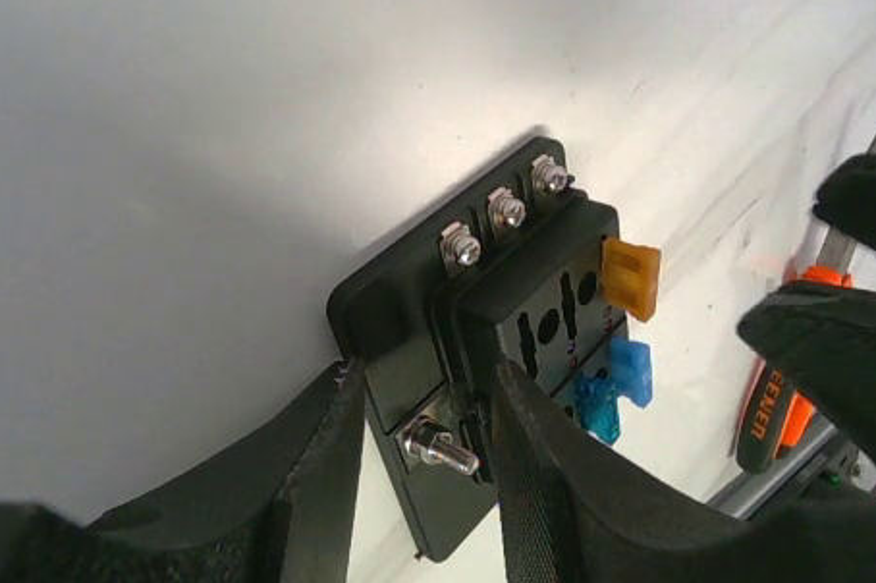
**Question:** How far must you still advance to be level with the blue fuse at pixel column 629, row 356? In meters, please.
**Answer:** 0.018 m

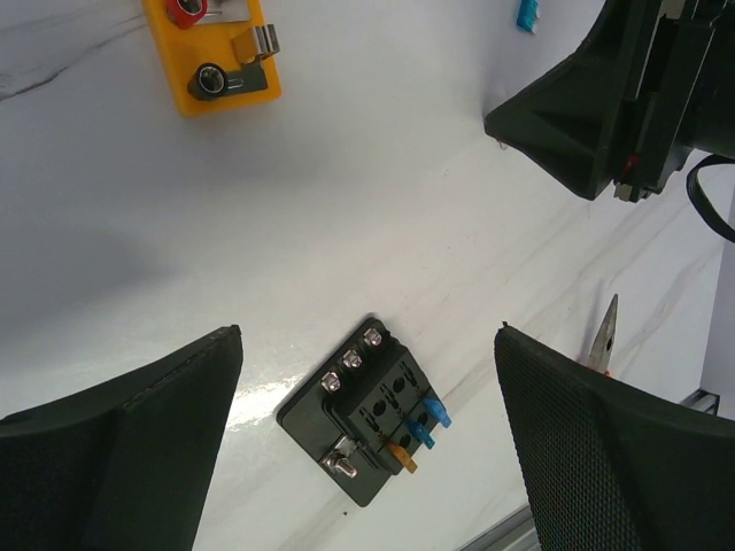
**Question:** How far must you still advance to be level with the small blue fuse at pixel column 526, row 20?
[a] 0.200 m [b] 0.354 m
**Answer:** [a]

